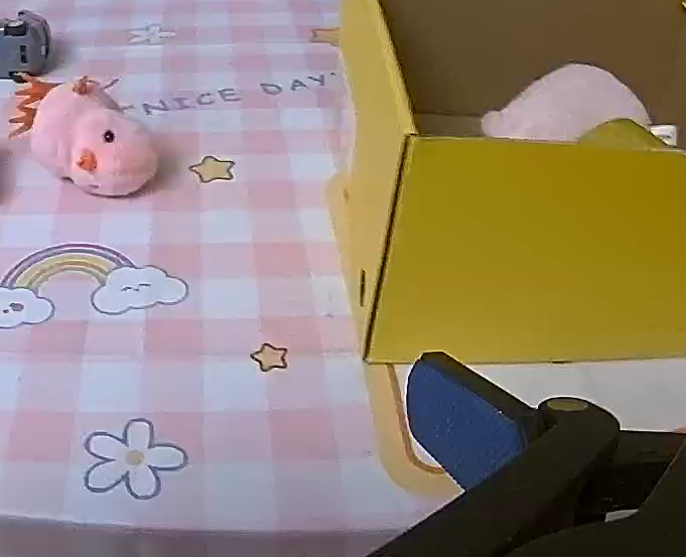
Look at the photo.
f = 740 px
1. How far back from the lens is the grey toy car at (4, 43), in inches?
Estimated at 18.1 in.
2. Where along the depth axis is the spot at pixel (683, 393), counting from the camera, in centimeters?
Roughly 33.6 cm from the viewpoint.
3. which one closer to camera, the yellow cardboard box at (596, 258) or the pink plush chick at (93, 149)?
The yellow cardboard box is closer to the camera.
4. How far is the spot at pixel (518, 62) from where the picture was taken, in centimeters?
It's 46.3 cm away.
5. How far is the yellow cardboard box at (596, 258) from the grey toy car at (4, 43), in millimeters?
Roughly 402 mm in a straight line.
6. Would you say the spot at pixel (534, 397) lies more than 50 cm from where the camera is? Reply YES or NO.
NO.
